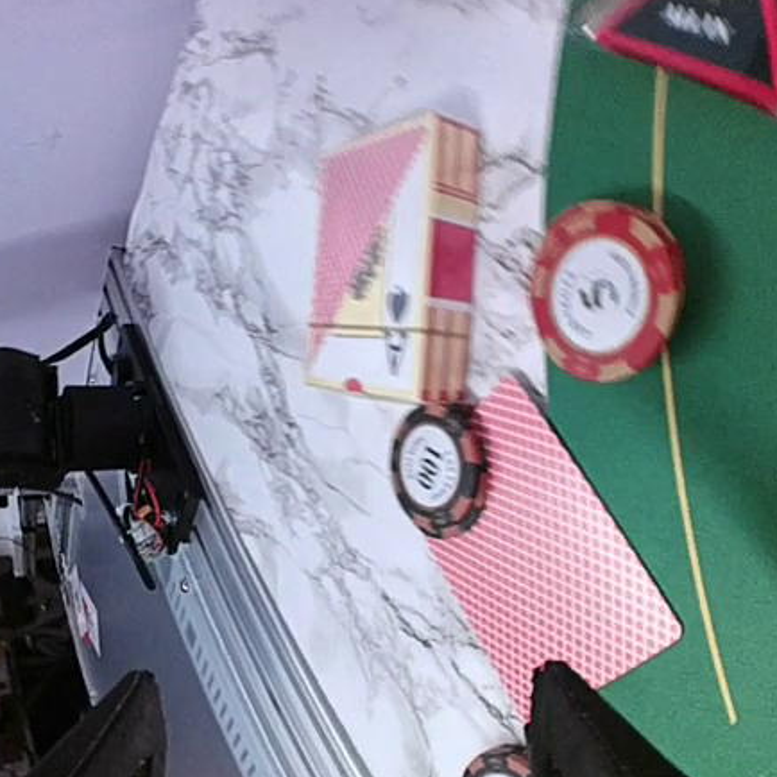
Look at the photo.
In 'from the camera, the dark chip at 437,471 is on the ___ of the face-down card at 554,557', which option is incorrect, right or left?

right

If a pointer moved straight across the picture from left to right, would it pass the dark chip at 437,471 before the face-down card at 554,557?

yes

